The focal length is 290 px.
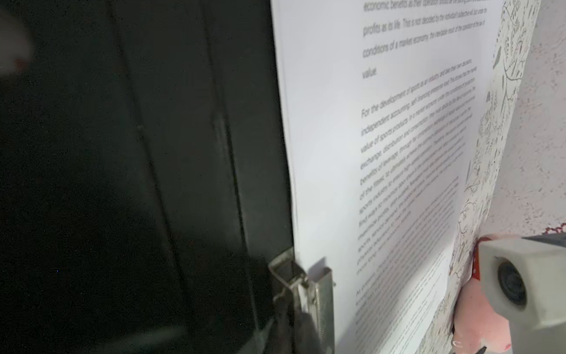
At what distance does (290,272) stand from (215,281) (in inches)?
1.21

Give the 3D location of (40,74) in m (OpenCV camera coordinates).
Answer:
(-0.036, -0.014, 0.044)

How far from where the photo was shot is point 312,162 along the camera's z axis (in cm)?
9.2

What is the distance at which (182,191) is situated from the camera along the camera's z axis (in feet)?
0.207

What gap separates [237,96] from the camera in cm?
6.6

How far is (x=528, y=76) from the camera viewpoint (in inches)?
20.60

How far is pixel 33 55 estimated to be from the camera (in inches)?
1.68

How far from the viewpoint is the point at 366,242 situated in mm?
138

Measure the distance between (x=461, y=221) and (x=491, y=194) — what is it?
230 mm

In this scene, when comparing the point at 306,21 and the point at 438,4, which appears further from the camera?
the point at 438,4

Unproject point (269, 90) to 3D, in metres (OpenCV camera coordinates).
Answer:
(-0.003, -0.020, 0.073)

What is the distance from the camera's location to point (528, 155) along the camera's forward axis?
0.540 m

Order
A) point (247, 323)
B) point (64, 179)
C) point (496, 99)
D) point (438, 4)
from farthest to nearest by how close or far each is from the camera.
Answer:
point (496, 99), point (438, 4), point (247, 323), point (64, 179)

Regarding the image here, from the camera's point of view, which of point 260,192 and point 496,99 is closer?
point 260,192

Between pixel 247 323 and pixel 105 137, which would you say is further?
pixel 247 323

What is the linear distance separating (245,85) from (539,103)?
0.675 m

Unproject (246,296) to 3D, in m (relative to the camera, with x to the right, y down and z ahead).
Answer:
(-0.011, 0.032, 0.087)

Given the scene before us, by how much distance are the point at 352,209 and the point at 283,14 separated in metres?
0.076

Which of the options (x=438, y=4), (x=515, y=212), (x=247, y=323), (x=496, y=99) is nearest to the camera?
(x=247, y=323)

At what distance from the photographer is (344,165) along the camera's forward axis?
0.107 m

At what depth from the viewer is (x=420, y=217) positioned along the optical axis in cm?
19.7

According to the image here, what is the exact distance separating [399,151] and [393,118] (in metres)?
0.020

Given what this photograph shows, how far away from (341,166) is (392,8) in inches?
2.28
